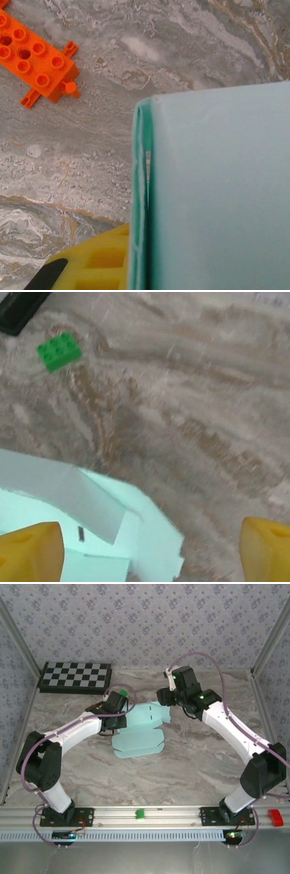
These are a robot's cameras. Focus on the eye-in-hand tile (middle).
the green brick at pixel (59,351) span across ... 5.0 centimeters
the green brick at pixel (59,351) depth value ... 39.2 centimeters
